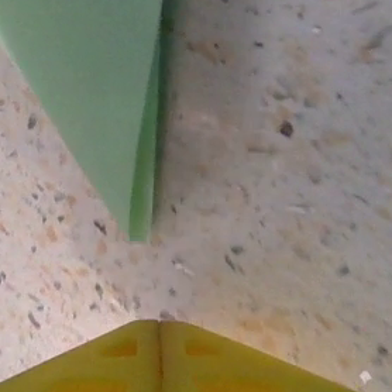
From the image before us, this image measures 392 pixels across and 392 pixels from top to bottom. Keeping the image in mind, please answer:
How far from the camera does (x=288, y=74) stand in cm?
7.2

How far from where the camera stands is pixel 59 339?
0.120m

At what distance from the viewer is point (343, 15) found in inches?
2.57

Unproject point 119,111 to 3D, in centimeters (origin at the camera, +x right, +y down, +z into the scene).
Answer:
(-1.2, -1.3, 8.4)

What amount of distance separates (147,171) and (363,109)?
0.034 meters

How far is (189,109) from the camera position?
0.264 ft

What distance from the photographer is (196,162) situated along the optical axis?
8.4 cm

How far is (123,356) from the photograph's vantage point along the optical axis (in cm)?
7.9

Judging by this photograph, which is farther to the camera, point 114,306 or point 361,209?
point 114,306

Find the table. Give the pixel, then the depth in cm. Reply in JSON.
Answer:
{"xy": [378, 84], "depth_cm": 6.7}

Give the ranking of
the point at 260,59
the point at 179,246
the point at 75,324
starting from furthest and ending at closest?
the point at 75,324, the point at 179,246, the point at 260,59

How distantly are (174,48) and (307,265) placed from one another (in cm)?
3.7

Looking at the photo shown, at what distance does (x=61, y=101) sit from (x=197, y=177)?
26 mm

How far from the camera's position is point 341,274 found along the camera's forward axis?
0.267ft

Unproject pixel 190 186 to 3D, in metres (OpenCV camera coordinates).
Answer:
(-0.001, -0.002, 0.086)

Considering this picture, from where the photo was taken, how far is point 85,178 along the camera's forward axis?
96 millimetres

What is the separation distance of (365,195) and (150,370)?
3.7cm

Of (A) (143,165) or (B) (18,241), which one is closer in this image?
(A) (143,165)
